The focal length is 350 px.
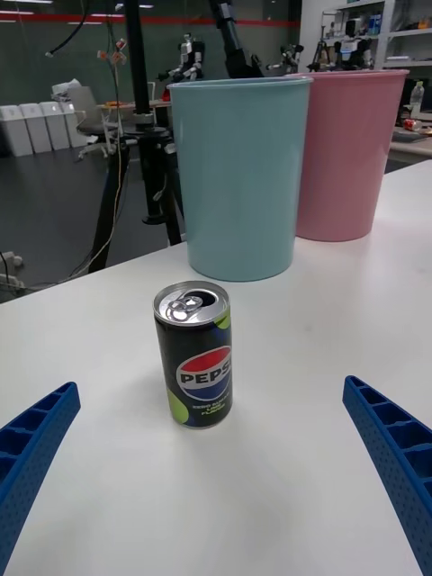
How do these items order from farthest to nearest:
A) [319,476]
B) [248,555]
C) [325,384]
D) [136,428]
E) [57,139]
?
[57,139] > [325,384] > [136,428] > [319,476] > [248,555]

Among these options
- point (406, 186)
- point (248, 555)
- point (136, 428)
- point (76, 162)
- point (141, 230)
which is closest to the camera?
point (248, 555)

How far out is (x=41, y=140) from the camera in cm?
554.7

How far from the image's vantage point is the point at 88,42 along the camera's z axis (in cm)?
584.1

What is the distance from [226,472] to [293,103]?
0.341 metres

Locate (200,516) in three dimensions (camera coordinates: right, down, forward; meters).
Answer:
(-0.009, 0.136, 0.210)

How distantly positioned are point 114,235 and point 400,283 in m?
2.565

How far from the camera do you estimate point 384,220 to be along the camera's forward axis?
0.609 m

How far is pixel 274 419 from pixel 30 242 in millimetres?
2857

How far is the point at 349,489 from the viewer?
218mm

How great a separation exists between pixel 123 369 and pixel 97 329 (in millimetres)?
75

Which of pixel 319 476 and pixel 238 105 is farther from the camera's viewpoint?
pixel 238 105

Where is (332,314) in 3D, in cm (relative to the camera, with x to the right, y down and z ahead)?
(12.8, 2.7, 38.4)

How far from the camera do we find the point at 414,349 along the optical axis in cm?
32.6

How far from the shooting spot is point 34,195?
12.257ft

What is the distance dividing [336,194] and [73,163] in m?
5.271

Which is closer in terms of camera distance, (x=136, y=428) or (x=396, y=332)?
(x=136, y=428)

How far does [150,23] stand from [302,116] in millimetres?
7427

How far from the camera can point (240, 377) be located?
31.1 centimetres

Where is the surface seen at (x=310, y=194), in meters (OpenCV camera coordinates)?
(0.141, -0.139, 0.515)

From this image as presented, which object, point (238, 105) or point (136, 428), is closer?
point (136, 428)

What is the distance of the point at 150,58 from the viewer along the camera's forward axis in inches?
248.86

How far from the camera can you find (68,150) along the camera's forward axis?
5893 mm
